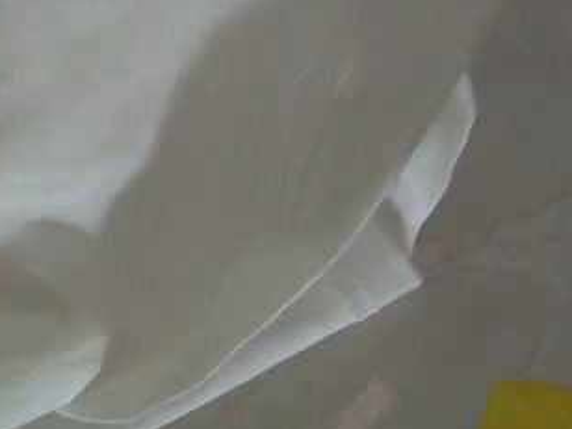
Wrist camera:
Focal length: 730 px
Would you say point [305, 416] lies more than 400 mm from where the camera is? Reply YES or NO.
NO
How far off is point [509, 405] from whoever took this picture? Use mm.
Approx. 94 mm
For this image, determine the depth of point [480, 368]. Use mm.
Approx. 203 mm
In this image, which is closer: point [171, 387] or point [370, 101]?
Point [171, 387]
